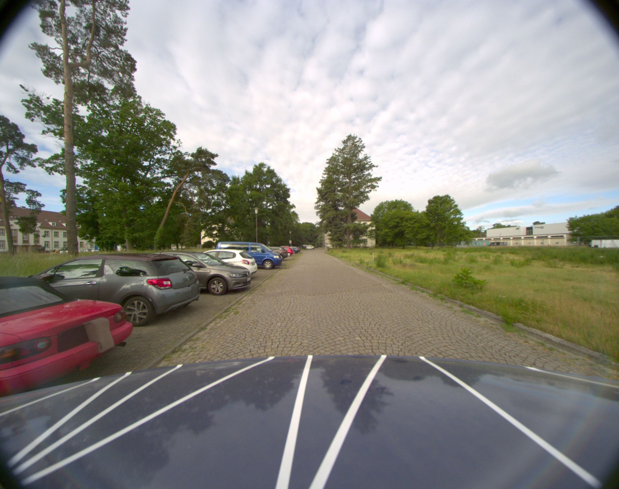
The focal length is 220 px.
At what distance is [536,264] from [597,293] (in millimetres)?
9577

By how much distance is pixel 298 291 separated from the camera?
26.4ft

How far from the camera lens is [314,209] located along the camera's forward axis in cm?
6093

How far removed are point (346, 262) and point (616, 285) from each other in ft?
50.8

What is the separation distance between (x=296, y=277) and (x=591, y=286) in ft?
37.3

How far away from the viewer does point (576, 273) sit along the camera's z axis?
34.3ft

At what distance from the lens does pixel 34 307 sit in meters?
2.87

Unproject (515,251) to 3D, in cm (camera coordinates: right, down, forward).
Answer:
(2523, 58, 2680)

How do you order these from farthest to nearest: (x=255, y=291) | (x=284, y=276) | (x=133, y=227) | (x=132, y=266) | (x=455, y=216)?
(x=455, y=216) > (x=133, y=227) > (x=284, y=276) > (x=255, y=291) > (x=132, y=266)

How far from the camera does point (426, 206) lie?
43.9 metres

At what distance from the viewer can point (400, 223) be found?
5707cm

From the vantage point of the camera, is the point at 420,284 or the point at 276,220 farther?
the point at 276,220

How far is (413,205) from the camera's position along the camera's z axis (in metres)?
74.5

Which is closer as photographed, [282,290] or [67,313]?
[67,313]

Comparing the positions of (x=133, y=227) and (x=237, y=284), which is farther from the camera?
(x=133, y=227)

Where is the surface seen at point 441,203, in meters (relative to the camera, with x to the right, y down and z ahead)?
(28.32, -9.46, 46.96)

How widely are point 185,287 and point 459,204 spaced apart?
169ft

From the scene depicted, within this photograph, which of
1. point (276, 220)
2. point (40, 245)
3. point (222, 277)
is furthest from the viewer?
point (40, 245)

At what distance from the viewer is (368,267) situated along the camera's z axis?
581 inches

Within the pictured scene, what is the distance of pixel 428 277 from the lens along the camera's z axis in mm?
8889

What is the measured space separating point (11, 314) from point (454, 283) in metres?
8.87

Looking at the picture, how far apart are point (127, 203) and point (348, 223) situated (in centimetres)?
4144

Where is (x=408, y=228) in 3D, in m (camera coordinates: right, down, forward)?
(24.53, -4.59, 54.21)
